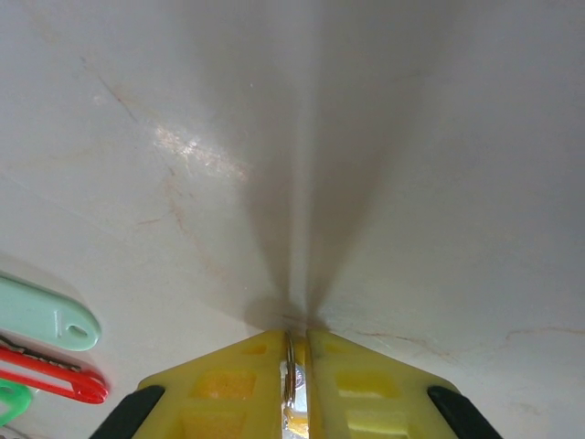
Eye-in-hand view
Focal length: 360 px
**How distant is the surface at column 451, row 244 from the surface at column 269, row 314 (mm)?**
Approx. 48 millimetres

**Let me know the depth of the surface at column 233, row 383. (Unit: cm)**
Approx. 7.3 centimetres

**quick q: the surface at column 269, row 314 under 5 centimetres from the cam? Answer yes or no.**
No

